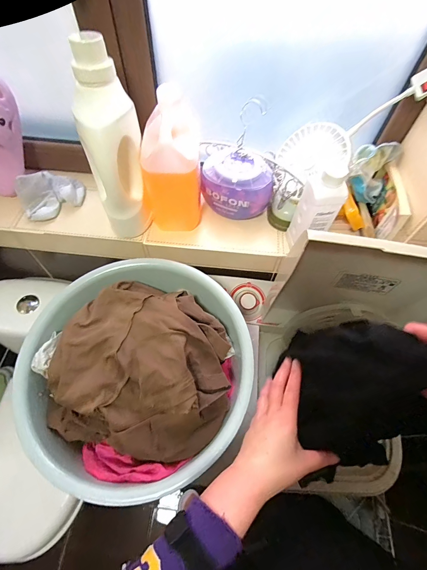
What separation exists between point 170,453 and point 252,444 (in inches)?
5.88

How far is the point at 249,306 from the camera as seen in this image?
2.140 ft

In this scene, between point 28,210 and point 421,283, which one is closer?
point 421,283

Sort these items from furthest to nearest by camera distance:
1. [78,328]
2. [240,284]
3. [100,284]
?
1. [240,284]
2. [100,284]
3. [78,328]

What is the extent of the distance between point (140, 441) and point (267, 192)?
1.715 feet

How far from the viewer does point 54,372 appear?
436mm

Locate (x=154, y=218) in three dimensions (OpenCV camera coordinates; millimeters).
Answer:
(-128, -145, 624)

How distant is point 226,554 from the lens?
0.276 meters

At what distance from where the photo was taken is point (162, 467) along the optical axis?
42.3 cm

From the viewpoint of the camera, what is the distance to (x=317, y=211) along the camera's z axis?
20.39 inches

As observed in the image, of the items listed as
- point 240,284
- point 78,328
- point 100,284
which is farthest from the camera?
point 240,284

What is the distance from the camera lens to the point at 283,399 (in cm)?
38.4

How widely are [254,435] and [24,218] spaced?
645mm

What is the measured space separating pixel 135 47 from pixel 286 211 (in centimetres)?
42.2

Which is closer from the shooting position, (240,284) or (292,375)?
(292,375)

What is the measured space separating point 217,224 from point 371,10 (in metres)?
0.525

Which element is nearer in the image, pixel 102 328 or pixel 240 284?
pixel 102 328

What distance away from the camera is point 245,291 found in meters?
0.676

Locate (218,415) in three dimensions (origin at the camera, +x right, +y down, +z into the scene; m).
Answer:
(0.008, 0.209, 0.457)

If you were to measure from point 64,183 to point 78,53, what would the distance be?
0.324m

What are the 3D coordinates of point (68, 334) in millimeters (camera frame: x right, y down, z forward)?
(-234, 79, 459)

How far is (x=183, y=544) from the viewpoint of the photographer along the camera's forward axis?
28.1 centimetres

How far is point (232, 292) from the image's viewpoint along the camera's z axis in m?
0.692
